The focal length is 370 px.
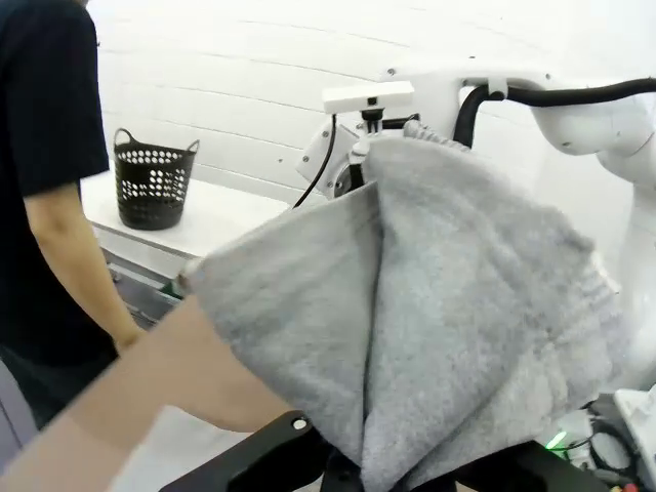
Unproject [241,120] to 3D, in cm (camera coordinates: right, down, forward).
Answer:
(-41.2, -62.7, 167.4)

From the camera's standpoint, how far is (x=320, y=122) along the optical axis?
1.62m

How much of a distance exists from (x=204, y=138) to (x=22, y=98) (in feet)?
5.06

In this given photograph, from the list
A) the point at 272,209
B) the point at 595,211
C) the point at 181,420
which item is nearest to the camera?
the point at 181,420

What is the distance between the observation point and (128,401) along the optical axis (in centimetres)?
42.2

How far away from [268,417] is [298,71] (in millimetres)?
1532

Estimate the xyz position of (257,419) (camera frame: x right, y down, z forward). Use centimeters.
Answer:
(-9.5, 22.9, 46.5)

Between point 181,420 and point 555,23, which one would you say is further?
point 555,23

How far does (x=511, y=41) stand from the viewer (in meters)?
1.40

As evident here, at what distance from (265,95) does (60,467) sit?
1653 mm

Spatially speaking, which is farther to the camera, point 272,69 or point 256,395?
point 272,69

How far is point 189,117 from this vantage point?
5.651 feet

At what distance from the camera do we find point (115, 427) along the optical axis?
0.38 meters

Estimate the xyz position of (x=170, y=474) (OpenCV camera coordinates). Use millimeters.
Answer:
(-181, 258, 349)

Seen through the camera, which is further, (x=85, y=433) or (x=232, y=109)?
(x=232, y=109)

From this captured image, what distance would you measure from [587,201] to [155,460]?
6.508 ft

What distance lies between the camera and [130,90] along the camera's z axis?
173.5 centimetres

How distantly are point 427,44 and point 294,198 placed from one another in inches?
38.02

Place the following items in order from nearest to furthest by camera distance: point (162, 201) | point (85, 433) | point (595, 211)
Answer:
point (85, 433) → point (162, 201) → point (595, 211)

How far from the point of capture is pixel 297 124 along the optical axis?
1636 mm

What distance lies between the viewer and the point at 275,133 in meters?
1.66

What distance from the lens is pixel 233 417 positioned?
17.94 inches

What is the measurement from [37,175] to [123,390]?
303 millimetres
